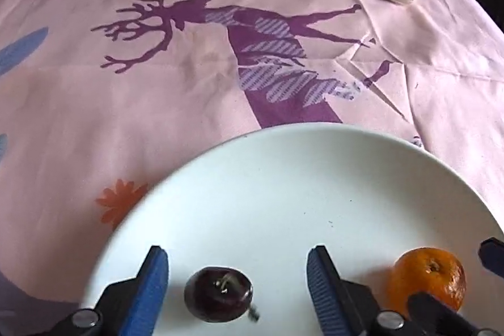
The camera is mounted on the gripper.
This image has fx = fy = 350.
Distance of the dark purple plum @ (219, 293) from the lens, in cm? 14.2
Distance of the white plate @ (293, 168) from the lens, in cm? 18.8
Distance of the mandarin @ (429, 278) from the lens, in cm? 14.9
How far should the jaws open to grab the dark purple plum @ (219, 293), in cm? 3.1
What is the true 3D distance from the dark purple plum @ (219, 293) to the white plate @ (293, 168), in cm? 8.0
